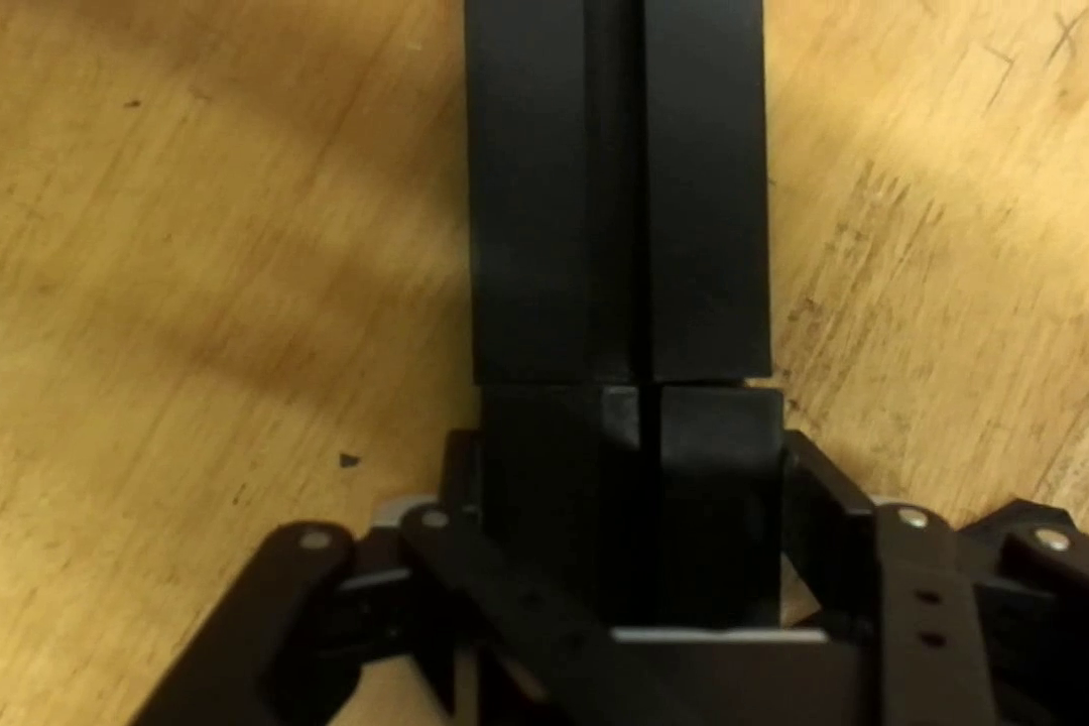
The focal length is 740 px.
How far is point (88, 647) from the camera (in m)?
0.169
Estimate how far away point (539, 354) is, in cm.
16.1
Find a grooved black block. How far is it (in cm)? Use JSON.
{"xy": [703, 36], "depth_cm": 16.3}
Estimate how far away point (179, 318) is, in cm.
17.0
